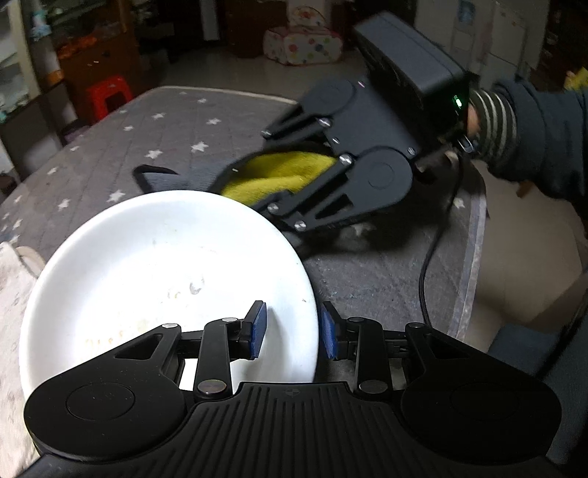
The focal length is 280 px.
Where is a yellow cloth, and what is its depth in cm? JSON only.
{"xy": [266, 175], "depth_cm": 20.8}
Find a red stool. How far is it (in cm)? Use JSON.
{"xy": [101, 92], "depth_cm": 137.8}
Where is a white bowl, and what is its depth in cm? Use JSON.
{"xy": [190, 259], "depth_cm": 19.6}
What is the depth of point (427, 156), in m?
0.16
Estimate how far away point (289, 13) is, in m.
2.93
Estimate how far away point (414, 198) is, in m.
0.26
